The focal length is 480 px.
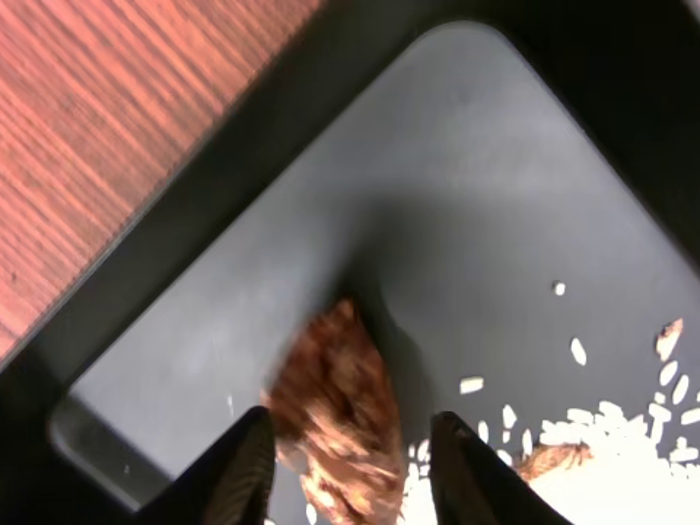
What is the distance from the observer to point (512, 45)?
9.8 centimetres

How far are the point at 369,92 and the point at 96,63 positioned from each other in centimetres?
6.3

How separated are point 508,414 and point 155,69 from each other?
4.80 inches

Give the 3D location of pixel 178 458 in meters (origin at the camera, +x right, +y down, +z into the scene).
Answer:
(-0.051, 0.058, 0.140)

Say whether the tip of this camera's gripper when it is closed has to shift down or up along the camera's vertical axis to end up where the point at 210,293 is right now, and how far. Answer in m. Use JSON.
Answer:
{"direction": "up", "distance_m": 0.026}

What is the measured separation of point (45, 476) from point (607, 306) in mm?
164

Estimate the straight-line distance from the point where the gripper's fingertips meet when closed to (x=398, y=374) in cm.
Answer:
3.1

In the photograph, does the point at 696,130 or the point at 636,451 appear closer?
the point at 696,130

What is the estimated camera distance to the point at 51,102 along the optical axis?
0.113 m

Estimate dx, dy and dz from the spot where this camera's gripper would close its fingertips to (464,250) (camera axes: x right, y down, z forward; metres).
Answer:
(0.027, -0.037, 0.017)

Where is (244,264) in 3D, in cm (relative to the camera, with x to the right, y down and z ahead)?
(-2.6, 0.1, 11.8)

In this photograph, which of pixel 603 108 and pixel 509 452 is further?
pixel 509 452

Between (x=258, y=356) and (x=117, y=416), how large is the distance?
0.048 meters

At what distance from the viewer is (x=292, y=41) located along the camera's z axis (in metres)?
0.104

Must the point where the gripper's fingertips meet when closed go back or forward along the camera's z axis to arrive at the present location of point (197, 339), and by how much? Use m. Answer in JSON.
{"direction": "forward", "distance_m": 0.031}

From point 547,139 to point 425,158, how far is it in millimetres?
27

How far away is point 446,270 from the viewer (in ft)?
0.374

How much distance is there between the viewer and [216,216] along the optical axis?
0.113 m

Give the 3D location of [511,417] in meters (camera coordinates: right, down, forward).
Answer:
(0.043, 0.041, 0.125)

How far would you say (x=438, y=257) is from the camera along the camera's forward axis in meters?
0.113

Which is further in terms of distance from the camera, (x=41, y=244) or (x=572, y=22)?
(x=41, y=244)

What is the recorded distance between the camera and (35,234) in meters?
0.124

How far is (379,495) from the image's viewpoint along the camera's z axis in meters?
0.102

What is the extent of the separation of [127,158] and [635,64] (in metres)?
0.116

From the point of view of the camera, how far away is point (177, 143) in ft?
0.372
